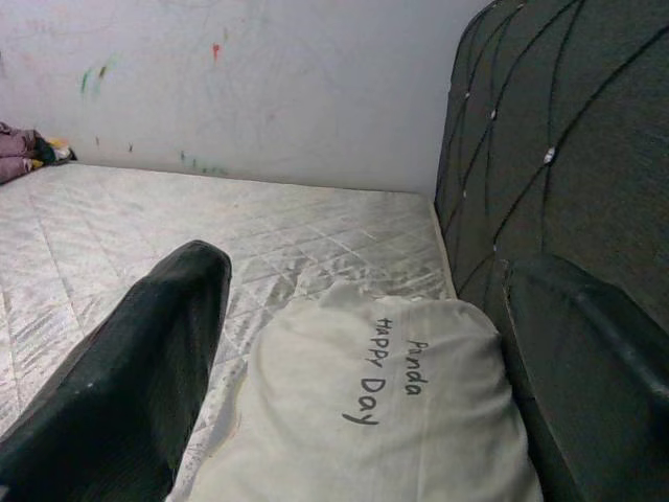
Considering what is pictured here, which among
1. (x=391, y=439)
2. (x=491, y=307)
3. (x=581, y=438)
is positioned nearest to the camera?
(x=581, y=438)

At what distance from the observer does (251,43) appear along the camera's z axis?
3.947 feet

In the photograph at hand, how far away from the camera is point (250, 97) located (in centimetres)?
127.0

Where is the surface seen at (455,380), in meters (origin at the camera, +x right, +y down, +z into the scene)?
(0.124, 0.137, 0.438)

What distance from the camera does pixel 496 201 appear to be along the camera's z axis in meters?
0.626

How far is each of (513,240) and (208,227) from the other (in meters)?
0.739

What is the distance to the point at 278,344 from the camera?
46.3cm

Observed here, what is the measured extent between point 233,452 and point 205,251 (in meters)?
0.301

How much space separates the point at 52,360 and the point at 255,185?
790 mm

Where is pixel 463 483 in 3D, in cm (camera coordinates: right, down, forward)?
(9.8, 18.0, 32.3)

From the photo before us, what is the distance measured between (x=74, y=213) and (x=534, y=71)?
3.534ft

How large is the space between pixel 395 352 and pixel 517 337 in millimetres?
362

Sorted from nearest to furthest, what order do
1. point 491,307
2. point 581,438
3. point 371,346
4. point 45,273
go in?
point 581,438
point 371,346
point 491,307
point 45,273

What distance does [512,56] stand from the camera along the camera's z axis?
2.066ft

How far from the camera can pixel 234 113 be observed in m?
1.298

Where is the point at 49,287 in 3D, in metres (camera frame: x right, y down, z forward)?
(-0.533, 0.075, 0.795)

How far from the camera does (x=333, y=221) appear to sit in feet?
3.644

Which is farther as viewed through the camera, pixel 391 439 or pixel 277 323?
pixel 277 323

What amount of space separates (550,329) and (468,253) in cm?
71.2

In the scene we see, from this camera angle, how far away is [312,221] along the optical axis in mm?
1106

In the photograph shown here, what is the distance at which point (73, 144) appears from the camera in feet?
4.702

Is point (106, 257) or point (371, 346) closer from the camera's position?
point (371, 346)
